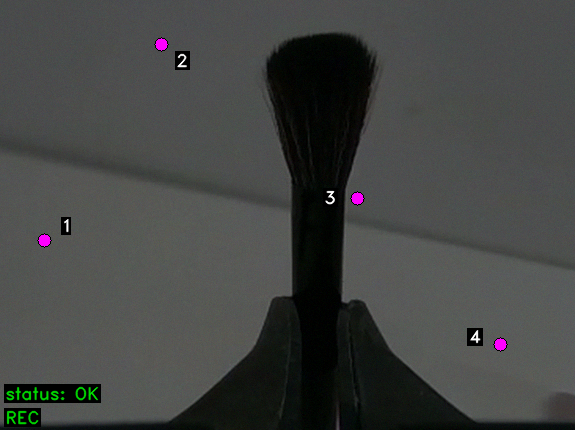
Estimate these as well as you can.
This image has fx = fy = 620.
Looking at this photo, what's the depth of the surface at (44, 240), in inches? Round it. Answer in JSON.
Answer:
{"estimate_in": 23}
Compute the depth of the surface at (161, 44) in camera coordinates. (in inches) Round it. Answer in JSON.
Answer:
{"estimate_in": 21}
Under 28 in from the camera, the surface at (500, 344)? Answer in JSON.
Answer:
{"estimate": true}
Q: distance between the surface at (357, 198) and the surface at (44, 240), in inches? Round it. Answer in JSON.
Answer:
{"estimate_in": 12}
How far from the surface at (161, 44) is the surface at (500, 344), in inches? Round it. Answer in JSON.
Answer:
{"estimate_in": 15}
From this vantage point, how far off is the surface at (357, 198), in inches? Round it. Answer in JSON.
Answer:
{"estimate_in": 22}
